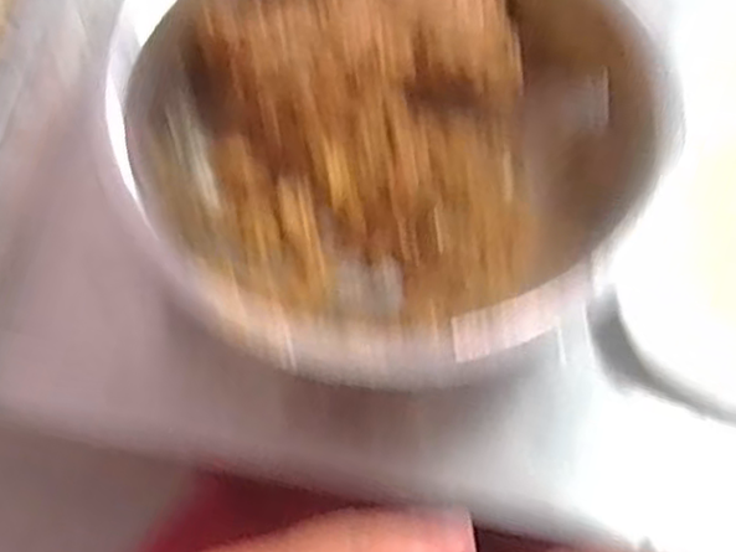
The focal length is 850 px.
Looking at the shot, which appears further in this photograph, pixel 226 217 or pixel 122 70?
pixel 226 217

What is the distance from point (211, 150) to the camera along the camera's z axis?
1.567 ft

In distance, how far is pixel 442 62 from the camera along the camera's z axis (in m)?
0.430

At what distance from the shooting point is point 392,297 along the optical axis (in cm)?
45.6

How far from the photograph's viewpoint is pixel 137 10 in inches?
16.72

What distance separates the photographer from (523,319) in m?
0.372

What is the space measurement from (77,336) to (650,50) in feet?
1.086

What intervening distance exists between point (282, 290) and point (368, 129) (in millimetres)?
93

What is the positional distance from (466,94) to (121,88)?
0.178 metres

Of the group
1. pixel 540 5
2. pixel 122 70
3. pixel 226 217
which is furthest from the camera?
pixel 540 5

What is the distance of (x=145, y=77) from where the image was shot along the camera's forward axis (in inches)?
17.29

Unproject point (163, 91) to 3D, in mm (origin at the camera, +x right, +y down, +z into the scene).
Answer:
(-111, -101, 454)

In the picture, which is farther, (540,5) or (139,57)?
(540,5)

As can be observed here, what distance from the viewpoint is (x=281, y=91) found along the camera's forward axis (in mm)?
450

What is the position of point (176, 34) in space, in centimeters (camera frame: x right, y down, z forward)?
(-10.4, -13.2, 45.2)

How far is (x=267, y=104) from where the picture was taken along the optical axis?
454 millimetres

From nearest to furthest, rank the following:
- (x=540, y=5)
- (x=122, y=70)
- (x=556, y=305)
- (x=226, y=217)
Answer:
1. (x=556, y=305)
2. (x=122, y=70)
3. (x=226, y=217)
4. (x=540, y=5)

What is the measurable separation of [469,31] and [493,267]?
0.123 metres

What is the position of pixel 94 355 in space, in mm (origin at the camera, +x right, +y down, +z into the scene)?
(-147, 43, 453)

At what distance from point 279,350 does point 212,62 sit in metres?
0.191

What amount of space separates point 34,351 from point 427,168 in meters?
0.230

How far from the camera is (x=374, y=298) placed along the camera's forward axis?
0.458 meters
